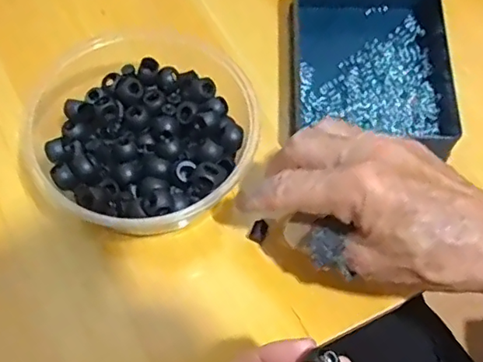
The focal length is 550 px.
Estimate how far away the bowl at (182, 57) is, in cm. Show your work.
Edges: (20, 134), (259, 134)
True size ~ 16.0 cm
Size in the image = 259 - 20 = 239 px
Depth = focal length * true size / size in the image = 550 * 16.0 / 239 = 36.8 cm
